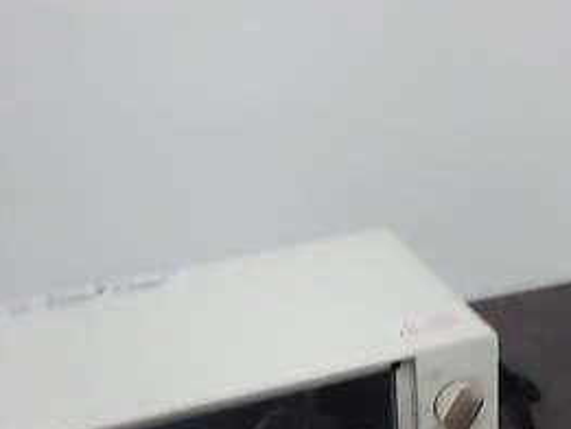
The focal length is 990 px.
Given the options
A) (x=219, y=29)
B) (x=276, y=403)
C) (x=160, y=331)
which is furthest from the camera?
(x=219, y=29)

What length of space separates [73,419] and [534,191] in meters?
0.664

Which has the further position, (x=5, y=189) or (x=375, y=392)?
(x=5, y=189)

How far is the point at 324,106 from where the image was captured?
1.025 meters

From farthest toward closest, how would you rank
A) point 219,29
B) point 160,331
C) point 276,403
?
point 219,29
point 276,403
point 160,331

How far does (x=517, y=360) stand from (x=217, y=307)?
406 mm

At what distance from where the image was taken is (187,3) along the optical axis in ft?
3.124

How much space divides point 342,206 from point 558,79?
0.272m

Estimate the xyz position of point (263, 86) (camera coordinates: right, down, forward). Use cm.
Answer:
(-2.2, -12.9, 100.1)

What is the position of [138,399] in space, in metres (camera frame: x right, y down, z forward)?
(-0.096, 0.121, 0.649)

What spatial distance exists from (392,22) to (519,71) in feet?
0.514

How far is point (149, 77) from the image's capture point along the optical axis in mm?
970

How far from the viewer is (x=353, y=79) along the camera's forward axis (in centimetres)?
102.2

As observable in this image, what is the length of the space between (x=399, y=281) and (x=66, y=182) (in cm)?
38.6

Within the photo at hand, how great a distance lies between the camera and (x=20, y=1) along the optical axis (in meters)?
0.915

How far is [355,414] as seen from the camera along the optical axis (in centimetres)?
77.1

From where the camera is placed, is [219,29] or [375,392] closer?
[375,392]

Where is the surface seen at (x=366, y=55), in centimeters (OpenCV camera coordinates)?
(8.2, -16.2, 101.5)

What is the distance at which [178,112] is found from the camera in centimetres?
99.0

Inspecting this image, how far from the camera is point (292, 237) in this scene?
107.3 centimetres

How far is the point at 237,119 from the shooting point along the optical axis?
1.007 m

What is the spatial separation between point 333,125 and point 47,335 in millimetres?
415
